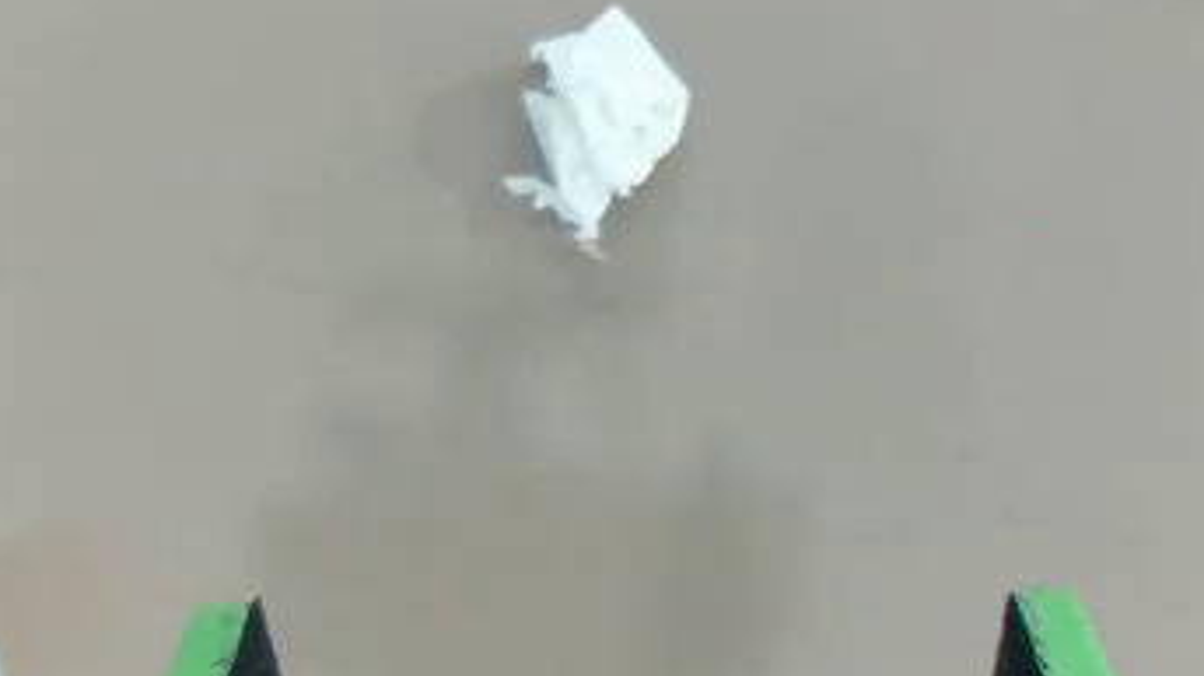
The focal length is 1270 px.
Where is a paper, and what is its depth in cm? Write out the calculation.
Location: (607, 117)
Endpoints: (526, 196), (646, 41)
Apparent size = √((646 - 526)² + (196 - 41)²) = 196 px
True size ≈ 5.9 cm
Depth = focal length × true size / apparent size = 1270 × 5.9 / 196 = 38.2 cm
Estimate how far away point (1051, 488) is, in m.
0.393
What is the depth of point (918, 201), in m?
0.401
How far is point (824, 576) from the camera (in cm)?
38.0
